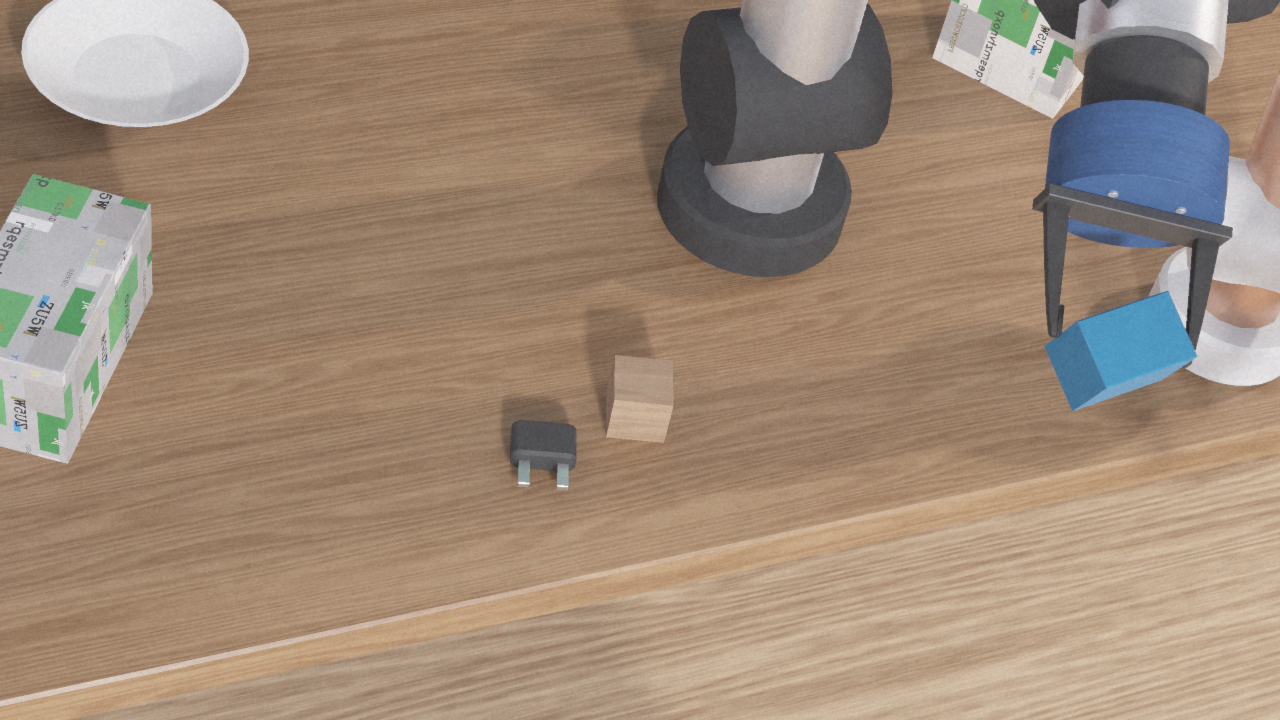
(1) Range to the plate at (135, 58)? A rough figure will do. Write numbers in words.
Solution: one hundred forty-four centimetres
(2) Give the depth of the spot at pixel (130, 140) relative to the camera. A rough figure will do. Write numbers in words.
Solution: one hundred thirty-nine centimetres
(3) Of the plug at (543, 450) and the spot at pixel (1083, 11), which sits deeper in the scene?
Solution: the plug at (543, 450)
